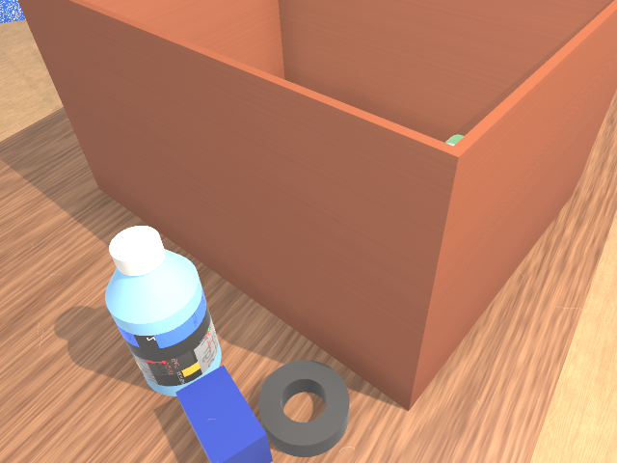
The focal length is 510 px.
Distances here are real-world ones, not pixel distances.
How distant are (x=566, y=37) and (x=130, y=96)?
0.361 m

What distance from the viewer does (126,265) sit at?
296 millimetres

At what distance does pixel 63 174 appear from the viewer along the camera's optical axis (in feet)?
1.897

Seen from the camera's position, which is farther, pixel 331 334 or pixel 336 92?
pixel 336 92

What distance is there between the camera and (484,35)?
1.562ft

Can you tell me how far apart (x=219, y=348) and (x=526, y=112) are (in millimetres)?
272

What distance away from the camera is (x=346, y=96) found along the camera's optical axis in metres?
0.640

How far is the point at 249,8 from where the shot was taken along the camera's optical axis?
0.597m

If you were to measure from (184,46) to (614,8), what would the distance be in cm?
25.6

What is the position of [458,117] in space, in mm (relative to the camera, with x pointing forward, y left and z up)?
(546, -162, 123)

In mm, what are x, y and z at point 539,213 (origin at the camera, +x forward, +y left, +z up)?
(411, -188, 14)

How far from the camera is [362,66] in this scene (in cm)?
59.6

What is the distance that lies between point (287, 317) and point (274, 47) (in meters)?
0.398

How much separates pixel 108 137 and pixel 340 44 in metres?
0.296

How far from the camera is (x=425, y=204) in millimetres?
232

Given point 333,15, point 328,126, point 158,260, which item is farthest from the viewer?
point 333,15

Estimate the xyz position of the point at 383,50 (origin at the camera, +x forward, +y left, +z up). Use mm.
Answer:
(563, -83, 201)

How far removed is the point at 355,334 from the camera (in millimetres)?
347

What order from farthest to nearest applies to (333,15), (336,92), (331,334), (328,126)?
(336,92), (333,15), (331,334), (328,126)

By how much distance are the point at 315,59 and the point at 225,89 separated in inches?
15.04

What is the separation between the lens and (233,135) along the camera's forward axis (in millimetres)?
309
